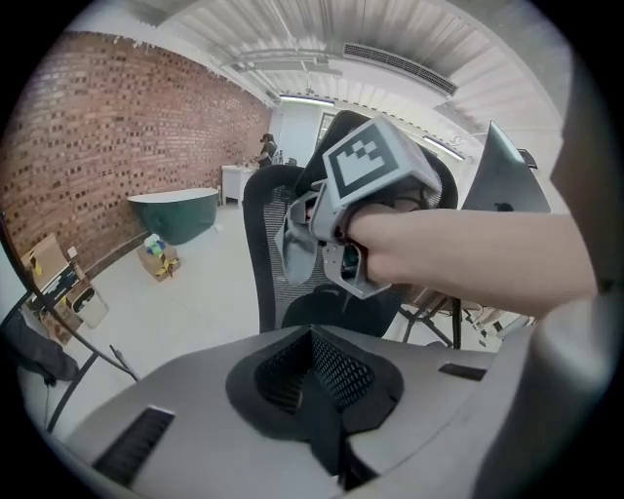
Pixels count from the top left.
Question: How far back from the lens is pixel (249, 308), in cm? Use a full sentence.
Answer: Looking through the camera, pixel (249, 308) is about 101.5 cm away.

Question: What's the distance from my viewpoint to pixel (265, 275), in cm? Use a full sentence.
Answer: Seen from the camera, pixel (265, 275) lies at a depth of 32.4 cm.

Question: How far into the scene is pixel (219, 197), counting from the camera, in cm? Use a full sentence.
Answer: The scene depth at pixel (219, 197) is 239.4 cm.

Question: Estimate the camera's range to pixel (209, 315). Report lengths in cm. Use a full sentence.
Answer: In this image, the depth of pixel (209, 315) is roughly 87.9 cm.

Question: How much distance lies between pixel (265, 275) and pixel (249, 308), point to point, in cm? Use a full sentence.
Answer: Measured in 3D, the distance from pixel (265, 275) to pixel (249, 308) is 88.0 cm.

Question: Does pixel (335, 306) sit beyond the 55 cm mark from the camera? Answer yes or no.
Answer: no

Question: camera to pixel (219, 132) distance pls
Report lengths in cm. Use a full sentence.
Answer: The camera is separated from pixel (219, 132) by 179.2 cm.

